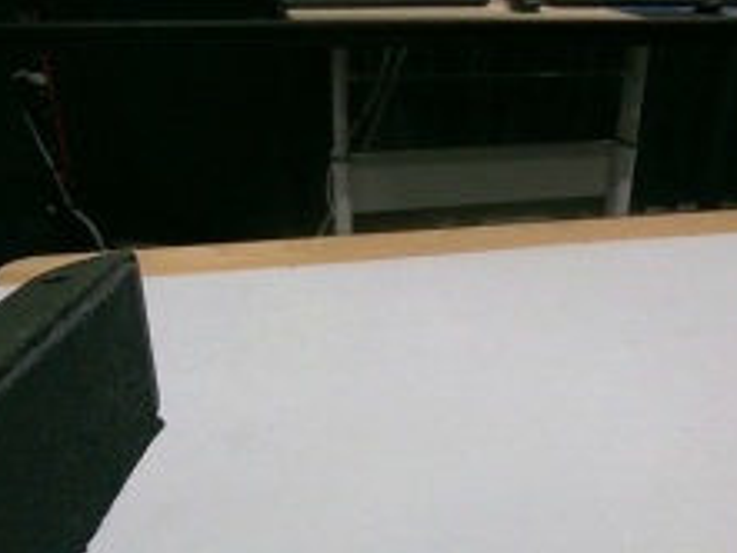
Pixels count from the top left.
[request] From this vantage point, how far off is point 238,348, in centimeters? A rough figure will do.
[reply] 38
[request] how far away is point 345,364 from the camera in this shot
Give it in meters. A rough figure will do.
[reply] 0.36
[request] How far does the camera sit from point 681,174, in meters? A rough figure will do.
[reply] 2.51
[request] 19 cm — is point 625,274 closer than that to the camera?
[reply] No.
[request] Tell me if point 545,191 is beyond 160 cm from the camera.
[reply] Yes.
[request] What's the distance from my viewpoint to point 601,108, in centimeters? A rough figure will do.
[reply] 231
